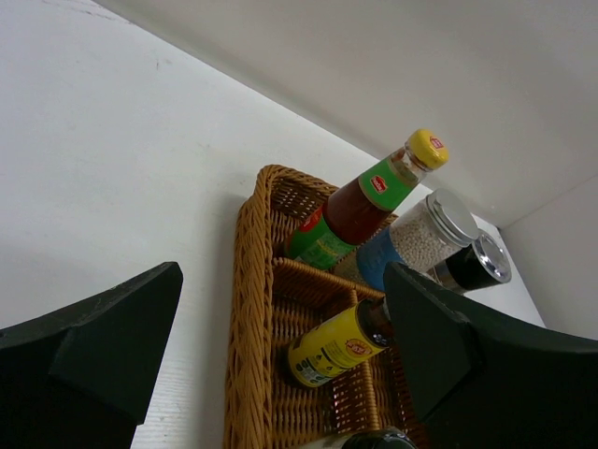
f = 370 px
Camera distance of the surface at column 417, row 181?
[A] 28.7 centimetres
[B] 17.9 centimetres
[A] 28.7 centimetres
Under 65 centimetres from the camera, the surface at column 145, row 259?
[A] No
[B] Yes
[B] Yes
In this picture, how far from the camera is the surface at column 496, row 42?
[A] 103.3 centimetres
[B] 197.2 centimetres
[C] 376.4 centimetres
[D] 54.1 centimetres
[D] 54.1 centimetres
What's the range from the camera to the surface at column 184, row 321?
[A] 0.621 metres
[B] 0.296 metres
[B] 0.296 metres
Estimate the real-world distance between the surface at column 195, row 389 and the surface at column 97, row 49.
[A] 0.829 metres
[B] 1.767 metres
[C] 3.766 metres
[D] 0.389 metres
[D] 0.389 metres
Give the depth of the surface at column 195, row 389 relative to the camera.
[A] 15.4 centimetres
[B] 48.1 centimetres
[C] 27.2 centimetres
[C] 27.2 centimetres
